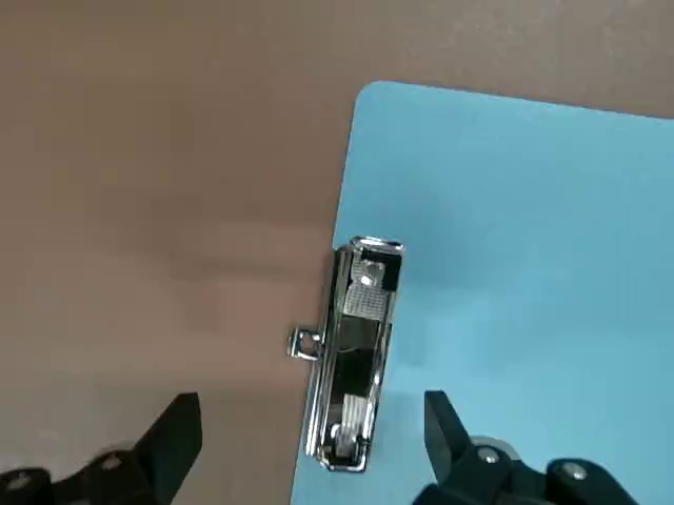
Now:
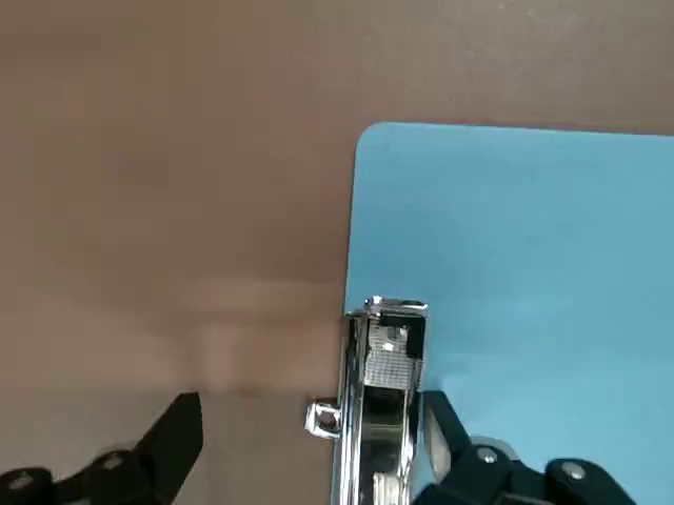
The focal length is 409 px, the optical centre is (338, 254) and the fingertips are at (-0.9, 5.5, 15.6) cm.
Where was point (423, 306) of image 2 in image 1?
[400, 246]
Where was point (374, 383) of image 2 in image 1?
[352, 312]
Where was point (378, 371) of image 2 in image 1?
[356, 302]
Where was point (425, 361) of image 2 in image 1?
[398, 297]
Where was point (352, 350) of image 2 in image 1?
[335, 282]
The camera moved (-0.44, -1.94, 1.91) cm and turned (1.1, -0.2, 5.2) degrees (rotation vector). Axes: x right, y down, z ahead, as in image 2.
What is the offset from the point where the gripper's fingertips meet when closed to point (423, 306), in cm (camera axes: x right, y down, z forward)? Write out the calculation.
Same point in image 1: (400, 246)
Lens distortion: small
Without the rotation = (400, 246) rotated by (-1.1, 0.2, -5.2) degrees = (401, 248)
Shift in y = 248 - 306 = -58 px
Pixels from centre = 248 - 254 = -6 px
Depth = (focal length * move down - pixels from centre * move ahead) / shift = (409 * (-1.94) - (-6) * 1.91) / (-58) = (-793.46 - (-11.46)) / (-58) = -782 / (-58) = 13.5 cm
Right of the camera = (x - centre x) * depth / focal length = (423 - 338) * 13.5 / 409 = 2.8 cm
Down from the camera = (y - centre y) * depth / focal length = (306 - 254) * 13.5 / 409 = 1.7 cm
From the fingertips = (right, down, depth) - fingertips = (2.8, 1.7, 13.5) - (-0.9, 5.5, 15.6) = (3.7, -3.8, -2.1) cm
Between the fingers? no
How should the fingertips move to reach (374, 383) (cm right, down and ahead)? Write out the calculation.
Same point in image 1: (352, 312)
Lens distortion: small
Without the rotation = (352, 312) rotated by (-1.1, 0.2, -5.2) degrees = (359, 318)
Shift in y = 318 - 383 = -65 px
Pixels from centre = 318 - 254 = 64 px
Depth = (focal length * move down - pixels from centre * move ahead) / shift = (409 * (-1.94) - 64 * 1.91) / (-65) = (-793.46 - 122.24) / (-65) = -915.7 / (-65) = 14.1 cm
Right of the camera = (x - centre x) * depth / focal length = (374 - 338) * 14.1 / 409 = 1.2 cm
Down from the camera = (y - centre y) * depth / focal length = (383 - 254) * 14.1 / 409 = 4.4 cm
From the fingertips = (right, down, depth) - fingertips = (1.2, 4.4, 14.1) - (-0.9, 5.5, 15.6) = (2.1, -1.1, -1.5) cm
Between the fingers? maybe
